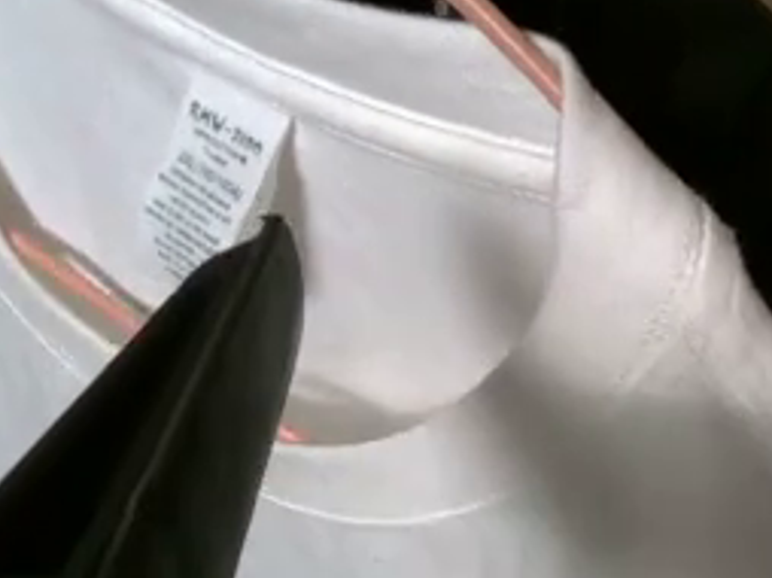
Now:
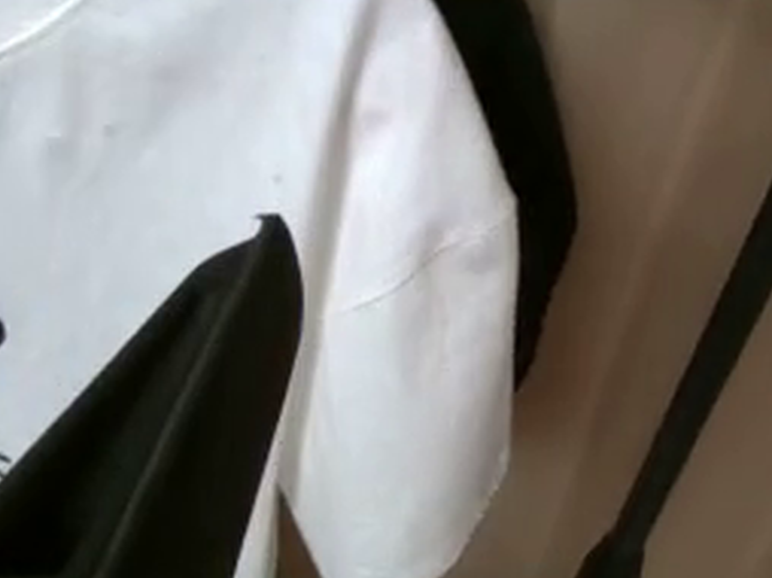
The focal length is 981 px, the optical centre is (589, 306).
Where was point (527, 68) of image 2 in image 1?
out of view
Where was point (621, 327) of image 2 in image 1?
out of view
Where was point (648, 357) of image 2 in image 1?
out of view
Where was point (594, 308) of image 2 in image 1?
out of view
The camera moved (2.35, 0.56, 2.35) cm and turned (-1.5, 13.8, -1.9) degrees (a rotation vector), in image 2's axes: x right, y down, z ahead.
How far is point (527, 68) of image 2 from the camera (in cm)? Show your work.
In image 1: out of view, so can't triangulate
Estimated depth ≈ 66.2 cm
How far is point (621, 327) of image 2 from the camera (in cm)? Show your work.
In image 1: out of view, so can't triangulate
Estimated depth ≈ 81.5 cm
